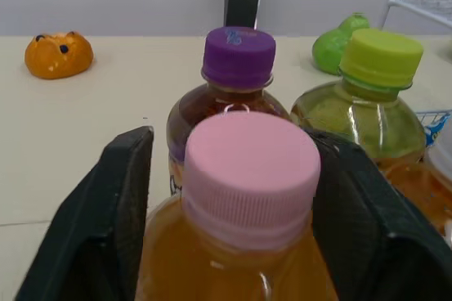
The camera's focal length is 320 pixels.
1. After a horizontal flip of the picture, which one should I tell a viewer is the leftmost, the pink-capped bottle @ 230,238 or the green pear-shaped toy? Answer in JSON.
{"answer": "the green pear-shaped toy"}
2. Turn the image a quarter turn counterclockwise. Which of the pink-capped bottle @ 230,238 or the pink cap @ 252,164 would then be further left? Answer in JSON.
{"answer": "the pink cap"}
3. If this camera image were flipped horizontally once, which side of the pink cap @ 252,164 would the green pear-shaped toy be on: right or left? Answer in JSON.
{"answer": "left"}
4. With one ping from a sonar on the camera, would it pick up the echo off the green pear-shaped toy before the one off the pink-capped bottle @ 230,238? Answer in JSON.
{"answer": "no"}
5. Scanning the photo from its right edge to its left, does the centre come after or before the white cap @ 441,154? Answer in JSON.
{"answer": "after"}
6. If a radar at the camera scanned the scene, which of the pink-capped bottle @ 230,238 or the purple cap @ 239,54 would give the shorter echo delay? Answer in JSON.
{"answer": "the pink-capped bottle"}
